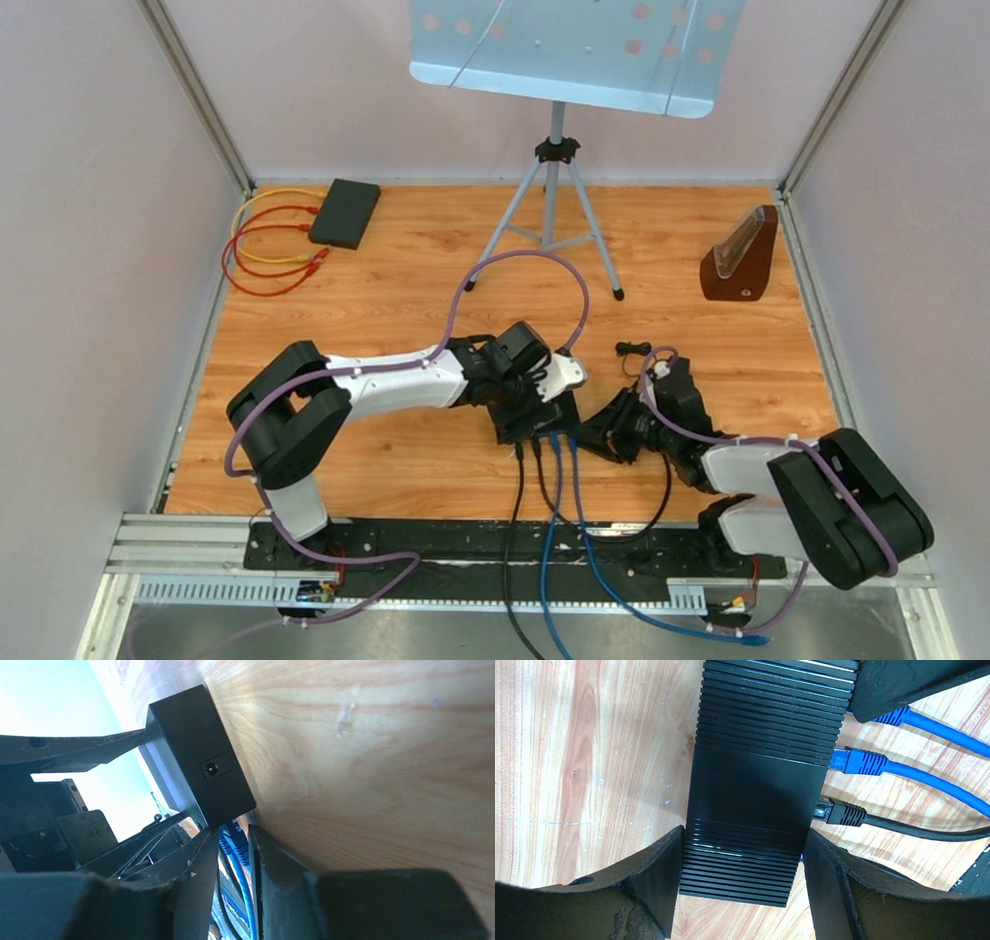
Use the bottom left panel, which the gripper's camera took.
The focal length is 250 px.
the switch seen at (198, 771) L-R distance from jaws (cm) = 1.7 left
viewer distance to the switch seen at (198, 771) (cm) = 12.2
